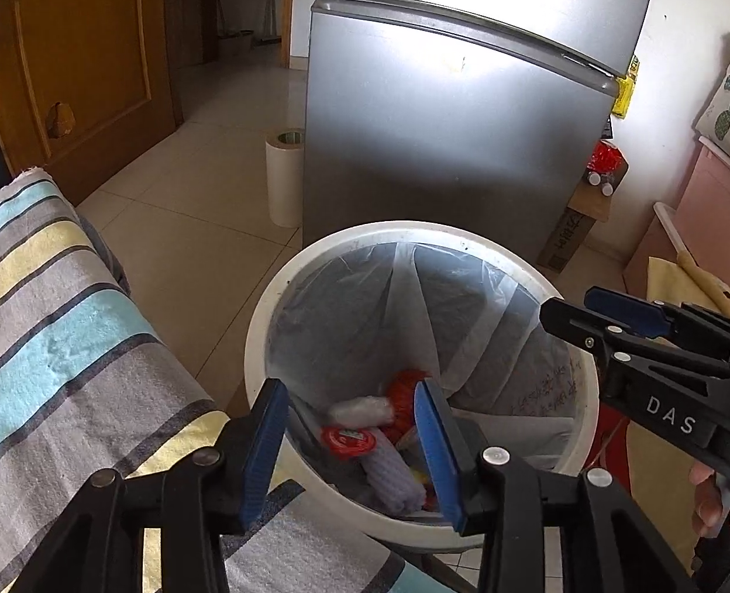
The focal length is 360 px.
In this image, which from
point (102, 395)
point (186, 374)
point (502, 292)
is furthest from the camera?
point (502, 292)

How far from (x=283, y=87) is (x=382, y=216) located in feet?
5.22

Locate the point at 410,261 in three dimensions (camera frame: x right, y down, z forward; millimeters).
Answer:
(39, -30, 309)

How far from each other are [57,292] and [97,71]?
1210mm

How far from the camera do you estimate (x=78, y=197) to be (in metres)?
0.93

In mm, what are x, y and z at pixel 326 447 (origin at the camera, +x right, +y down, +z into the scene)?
(-33, 133, 298)

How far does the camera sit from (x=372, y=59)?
453 mm

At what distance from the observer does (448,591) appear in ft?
0.34

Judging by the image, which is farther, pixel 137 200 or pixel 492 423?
pixel 137 200

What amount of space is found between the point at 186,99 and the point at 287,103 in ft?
1.95

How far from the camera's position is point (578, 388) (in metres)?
0.22

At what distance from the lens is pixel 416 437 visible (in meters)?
0.33

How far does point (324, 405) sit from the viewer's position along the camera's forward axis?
31.5cm

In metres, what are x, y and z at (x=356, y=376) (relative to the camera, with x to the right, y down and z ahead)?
(-0.008, 0.081, 0.360)

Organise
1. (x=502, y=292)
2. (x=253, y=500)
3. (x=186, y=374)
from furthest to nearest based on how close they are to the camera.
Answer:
(x=502, y=292) → (x=186, y=374) → (x=253, y=500)

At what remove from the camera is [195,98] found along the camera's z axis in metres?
1.59

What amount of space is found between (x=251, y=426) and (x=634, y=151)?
1183mm

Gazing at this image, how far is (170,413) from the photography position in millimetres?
132

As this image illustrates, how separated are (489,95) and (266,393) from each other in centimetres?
50.3

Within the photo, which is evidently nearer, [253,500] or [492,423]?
[253,500]

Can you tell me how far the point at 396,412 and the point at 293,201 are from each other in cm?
69.8

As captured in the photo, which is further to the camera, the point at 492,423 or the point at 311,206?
the point at 311,206

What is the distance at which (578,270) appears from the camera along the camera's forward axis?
101.4cm
